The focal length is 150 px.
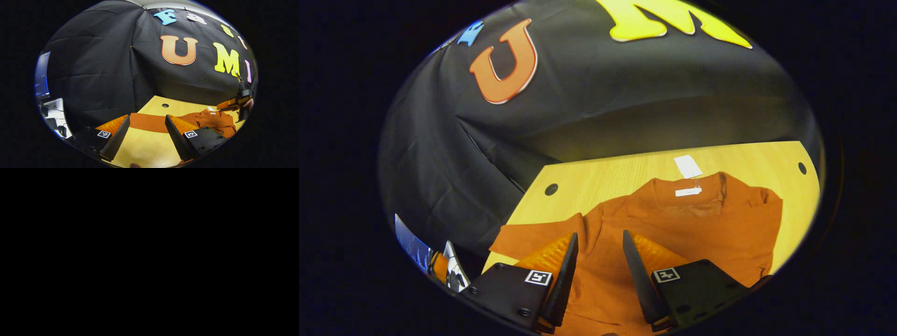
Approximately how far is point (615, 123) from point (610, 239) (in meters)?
0.307

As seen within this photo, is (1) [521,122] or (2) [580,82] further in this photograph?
(1) [521,122]

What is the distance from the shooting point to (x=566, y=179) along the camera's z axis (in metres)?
0.500

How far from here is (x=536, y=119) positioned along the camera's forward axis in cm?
38.8

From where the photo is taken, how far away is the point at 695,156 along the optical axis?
0.351m

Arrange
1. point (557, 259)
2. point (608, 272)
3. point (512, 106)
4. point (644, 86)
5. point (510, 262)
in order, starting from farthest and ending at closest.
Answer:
point (512, 106) > point (510, 262) > point (644, 86) > point (608, 272) > point (557, 259)

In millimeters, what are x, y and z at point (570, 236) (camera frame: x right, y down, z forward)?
(-28, 71, 133)

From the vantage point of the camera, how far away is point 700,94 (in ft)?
0.753

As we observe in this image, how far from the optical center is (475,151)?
21.13 inches

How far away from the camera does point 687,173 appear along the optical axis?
0.325m

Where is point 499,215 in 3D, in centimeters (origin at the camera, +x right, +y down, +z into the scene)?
(-60.8, 29.9, 72.9)

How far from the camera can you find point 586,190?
0.422 m

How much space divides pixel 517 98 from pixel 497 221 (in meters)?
0.843

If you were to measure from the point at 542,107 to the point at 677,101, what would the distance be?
1.104ft

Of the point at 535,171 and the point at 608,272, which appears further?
the point at 535,171

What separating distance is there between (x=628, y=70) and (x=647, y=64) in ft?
0.146

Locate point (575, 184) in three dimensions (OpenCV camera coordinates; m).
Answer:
(-0.072, 0.043, 0.462)

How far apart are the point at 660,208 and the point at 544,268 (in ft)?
0.847

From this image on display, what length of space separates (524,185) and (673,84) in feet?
2.609

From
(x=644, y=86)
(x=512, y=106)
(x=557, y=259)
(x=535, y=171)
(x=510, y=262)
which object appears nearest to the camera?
(x=557, y=259)

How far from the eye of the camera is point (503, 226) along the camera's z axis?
1.399 ft

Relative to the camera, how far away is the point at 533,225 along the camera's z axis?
39.0cm

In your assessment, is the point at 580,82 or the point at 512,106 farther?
the point at 512,106
